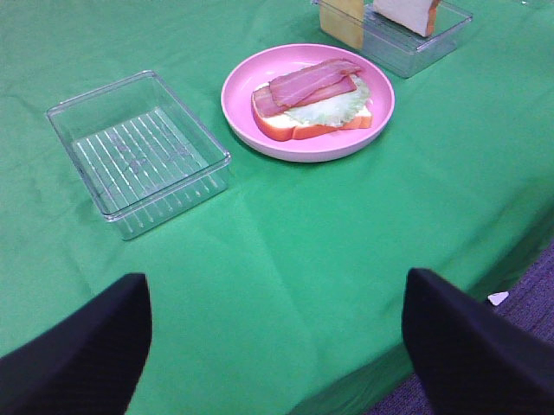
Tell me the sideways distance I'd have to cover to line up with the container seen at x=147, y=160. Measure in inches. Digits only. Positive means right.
-5.6
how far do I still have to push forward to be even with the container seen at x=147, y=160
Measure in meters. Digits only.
0.376
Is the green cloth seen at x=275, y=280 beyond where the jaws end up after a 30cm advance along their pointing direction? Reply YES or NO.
NO.
